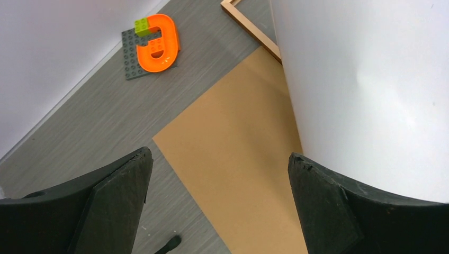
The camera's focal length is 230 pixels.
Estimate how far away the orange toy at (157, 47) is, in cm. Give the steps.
True span ~ 13.1 cm
Edge pixels: (149, 71), (169, 18)
Apparent span = sqrt((169 - 149)**2 + (71 - 18)**2) = 57 px
Distance from the camera = focal length * true span / apparent span = 230 * 13.1 / 57 = 52.9 cm
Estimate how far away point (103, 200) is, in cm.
8.8
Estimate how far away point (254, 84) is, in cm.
46.5
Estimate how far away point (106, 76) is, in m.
0.550
